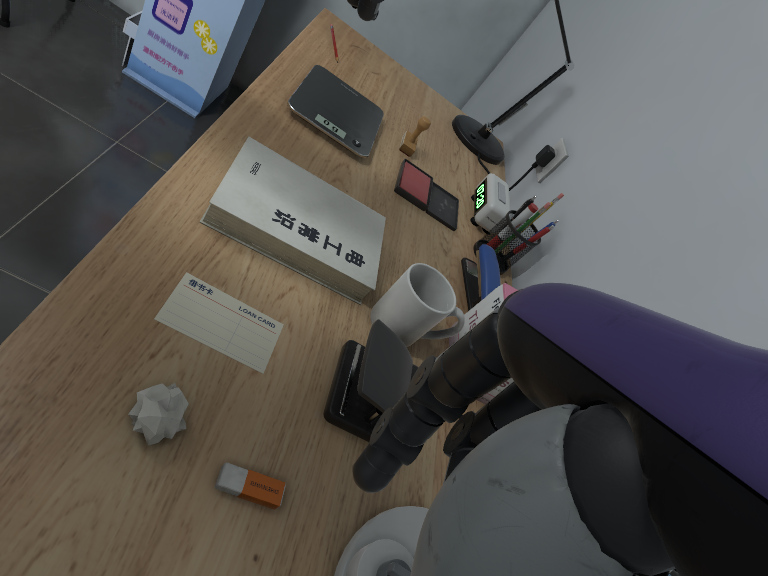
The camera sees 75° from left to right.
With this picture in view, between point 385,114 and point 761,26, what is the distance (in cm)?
66.3

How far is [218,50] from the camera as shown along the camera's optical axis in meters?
1.734

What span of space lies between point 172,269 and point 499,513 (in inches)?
20.25

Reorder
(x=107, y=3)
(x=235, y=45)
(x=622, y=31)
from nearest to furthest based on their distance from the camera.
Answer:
(x=622, y=31), (x=235, y=45), (x=107, y=3)

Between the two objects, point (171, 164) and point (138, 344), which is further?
point (171, 164)

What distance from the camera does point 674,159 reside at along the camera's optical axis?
0.756 metres

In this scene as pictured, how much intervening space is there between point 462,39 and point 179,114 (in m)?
1.106

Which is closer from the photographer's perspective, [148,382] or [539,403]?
[539,403]

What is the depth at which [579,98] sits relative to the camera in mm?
1156

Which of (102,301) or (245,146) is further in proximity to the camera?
(245,146)

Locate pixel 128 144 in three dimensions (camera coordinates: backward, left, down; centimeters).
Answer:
(-162.4, 83.1, -46.7)

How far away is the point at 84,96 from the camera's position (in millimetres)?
1638

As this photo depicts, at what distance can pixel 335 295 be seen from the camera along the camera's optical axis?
678mm

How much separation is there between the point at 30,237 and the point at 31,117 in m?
0.457

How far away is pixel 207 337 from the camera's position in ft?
1.740

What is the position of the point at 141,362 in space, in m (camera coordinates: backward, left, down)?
(-0.476, 0.231, 0.071)

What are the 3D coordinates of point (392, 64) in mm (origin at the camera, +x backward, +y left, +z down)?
(-1302, -22, -583)

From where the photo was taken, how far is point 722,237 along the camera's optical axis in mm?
606

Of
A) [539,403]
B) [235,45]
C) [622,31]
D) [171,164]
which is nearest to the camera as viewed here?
[539,403]

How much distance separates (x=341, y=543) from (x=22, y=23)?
2.018 metres

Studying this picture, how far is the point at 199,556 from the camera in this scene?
409mm

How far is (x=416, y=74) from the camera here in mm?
2028

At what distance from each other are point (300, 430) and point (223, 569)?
0.487 feet
